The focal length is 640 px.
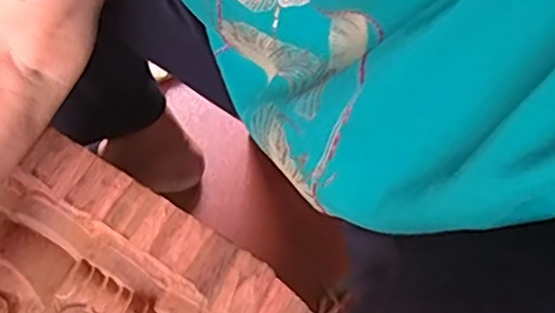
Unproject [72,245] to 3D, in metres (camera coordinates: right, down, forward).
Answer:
(-0.144, 0.062, 0.425)

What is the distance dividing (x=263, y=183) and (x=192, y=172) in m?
0.088

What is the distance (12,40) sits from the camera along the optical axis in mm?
358

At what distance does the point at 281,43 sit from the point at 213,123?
42.1 centimetres

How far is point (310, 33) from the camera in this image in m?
0.316

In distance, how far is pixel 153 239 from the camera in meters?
0.422

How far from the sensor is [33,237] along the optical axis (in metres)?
0.430

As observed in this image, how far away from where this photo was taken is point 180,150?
2.110 ft

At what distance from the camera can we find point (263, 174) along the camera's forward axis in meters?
0.721

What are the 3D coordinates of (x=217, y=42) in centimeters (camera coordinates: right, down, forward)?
(-3.9, -6.9, 40.2)

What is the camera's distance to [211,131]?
0.732 metres

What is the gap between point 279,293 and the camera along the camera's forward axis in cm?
43.6

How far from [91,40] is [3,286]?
0.178 m

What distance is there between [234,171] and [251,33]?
0.391 meters

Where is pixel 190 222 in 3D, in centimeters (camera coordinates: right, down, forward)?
(-6.1, 4.5, 43.2)

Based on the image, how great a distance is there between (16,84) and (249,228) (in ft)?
1.196

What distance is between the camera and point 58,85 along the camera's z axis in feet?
1.293

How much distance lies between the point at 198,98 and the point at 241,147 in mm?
83
